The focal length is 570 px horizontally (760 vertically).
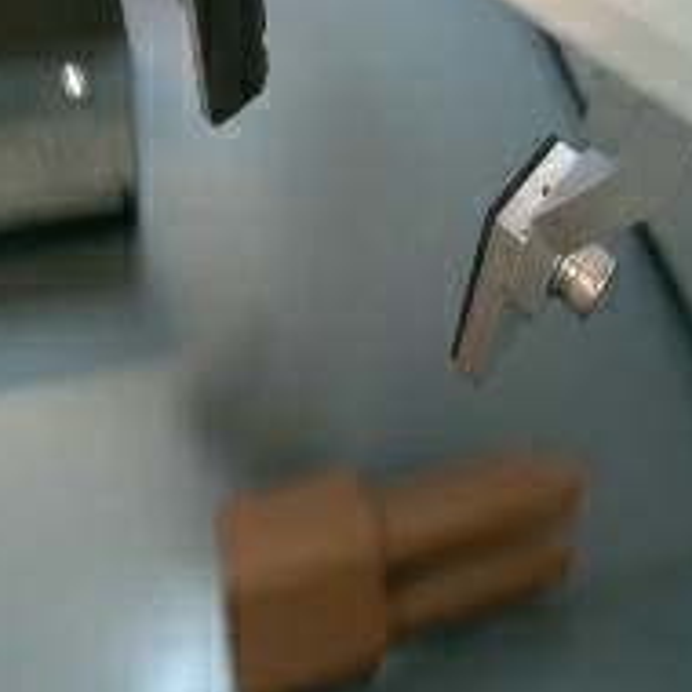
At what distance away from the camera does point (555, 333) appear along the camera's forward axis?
222 mm

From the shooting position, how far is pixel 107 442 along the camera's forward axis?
0.606 feet

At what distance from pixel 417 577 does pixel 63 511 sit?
10.9cm

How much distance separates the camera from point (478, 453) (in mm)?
198

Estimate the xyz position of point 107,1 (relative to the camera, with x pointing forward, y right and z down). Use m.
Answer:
(0.237, -0.104, -0.113)

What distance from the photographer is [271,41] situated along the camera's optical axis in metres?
0.272

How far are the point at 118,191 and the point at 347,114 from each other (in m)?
0.105

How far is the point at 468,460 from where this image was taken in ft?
0.646

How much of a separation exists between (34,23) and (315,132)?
126mm

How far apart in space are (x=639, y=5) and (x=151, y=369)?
17.1 centimetres

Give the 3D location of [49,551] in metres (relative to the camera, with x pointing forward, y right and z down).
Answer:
(0.169, -0.090, 0.047)

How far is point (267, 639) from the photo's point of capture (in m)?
0.140

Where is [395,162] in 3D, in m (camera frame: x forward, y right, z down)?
(0.249, 0.021, -0.061)

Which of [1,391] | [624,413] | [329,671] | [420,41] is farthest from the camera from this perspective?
[420,41]

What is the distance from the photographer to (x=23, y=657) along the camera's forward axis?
0.517 ft

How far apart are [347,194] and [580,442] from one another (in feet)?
0.376

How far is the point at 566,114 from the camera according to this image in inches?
10.74

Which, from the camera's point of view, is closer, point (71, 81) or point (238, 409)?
point (238, 409)

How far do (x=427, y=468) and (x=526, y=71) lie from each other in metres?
0.172

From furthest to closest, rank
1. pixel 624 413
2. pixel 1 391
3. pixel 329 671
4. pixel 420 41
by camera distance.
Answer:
1. pixel 420 41
2. pixel 624 413
3. pixel 1 391
4. pixel 329 671

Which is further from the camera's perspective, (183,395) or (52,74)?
(52,74)

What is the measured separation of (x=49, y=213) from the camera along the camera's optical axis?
0.701 feet

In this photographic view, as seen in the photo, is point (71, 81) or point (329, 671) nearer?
point (329, 671)
